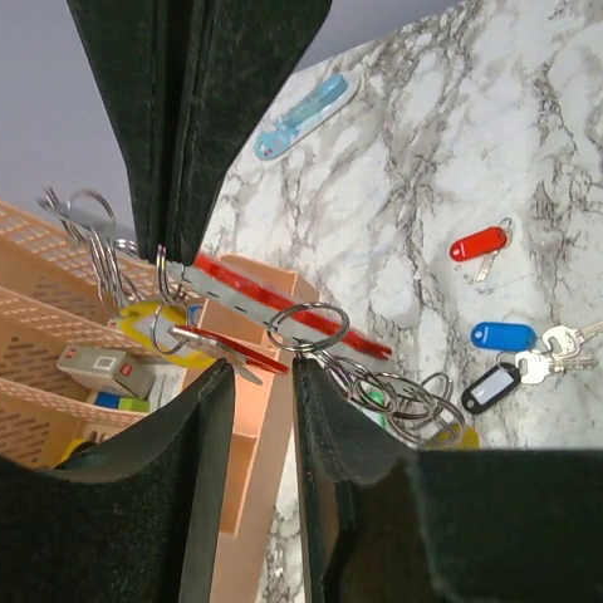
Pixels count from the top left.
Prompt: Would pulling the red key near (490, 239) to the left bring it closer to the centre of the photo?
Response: yes

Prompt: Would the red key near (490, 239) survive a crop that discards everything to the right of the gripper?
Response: no

